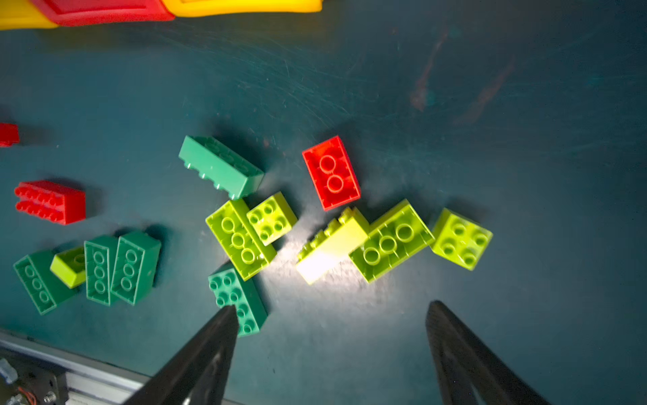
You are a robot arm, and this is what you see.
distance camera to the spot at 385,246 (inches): 7
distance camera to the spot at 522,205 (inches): 7
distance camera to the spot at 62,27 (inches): 9
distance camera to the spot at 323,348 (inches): 9
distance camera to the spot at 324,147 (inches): 7
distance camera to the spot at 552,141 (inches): 7
